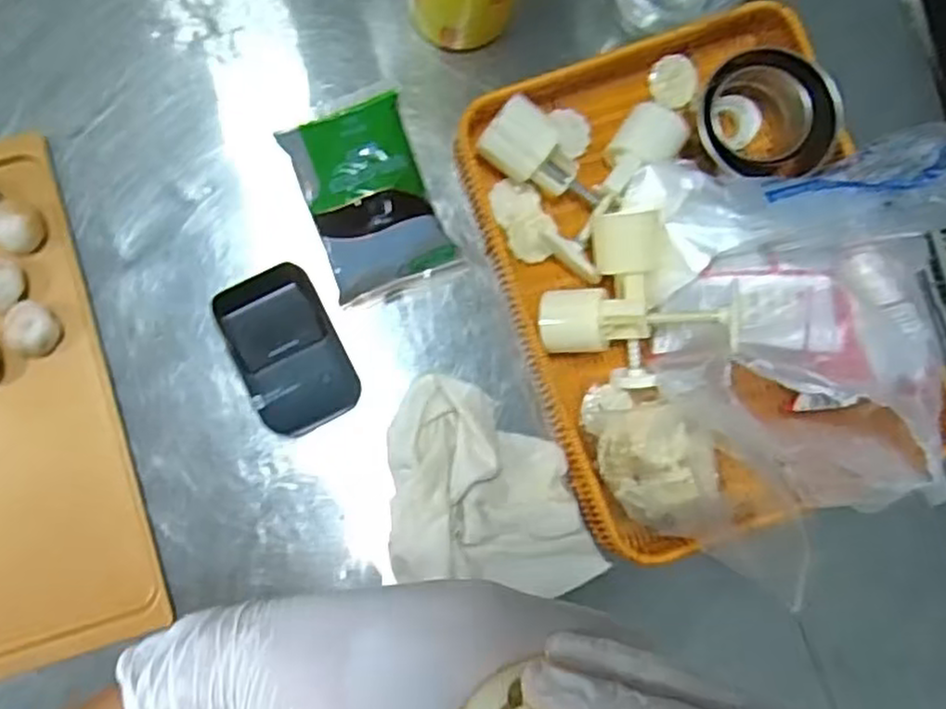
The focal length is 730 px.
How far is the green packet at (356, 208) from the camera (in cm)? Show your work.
Edges: (329, 108), (400, 288)
Actual size ≈ 16.3 cm
Size in pixels = √((400 − 329)² + (288 − 108)²) = 193 px
Depth = focal length × actual size ÷ size in pixels = 730 × 16.3 ÷ 193 = 61.7 cm
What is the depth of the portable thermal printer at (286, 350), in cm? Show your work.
Edges: (249, 278), (322, 425)
Actual size ≈ 13.5 cm
Size in pixels = √((322 − 249)² + (425 − 278)²) = 164 px
Depth = focal length × actual size ÷ size in pixels = 730 × 13.5 ÷ 164 = 60.1 cm
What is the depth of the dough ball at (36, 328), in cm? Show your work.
Edges: (1, 328), (63, 328)
Actual size ≈ 5.0 cm
Size in pixels = 63 − 1 = 62 px
Depth = focal length × actual size ÷ size in pixels = 730 × 5.0 ÷ 62 = 58.9 cm
